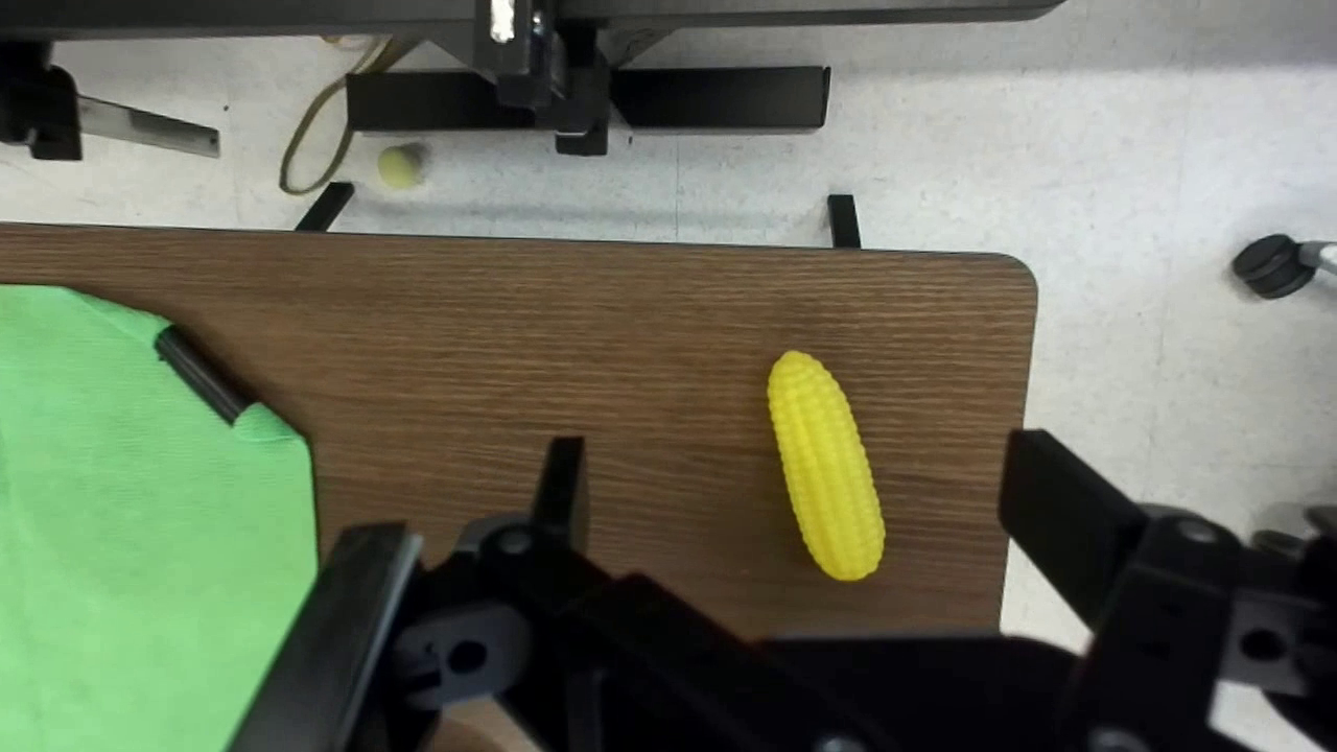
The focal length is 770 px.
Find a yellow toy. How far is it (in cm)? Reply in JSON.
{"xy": [828, 473], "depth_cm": 29.4}
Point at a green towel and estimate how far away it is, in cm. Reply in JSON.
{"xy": [155, 497], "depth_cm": 34.4}
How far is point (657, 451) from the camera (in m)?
0.329
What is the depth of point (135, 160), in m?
1.097
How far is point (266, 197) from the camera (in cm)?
108.2
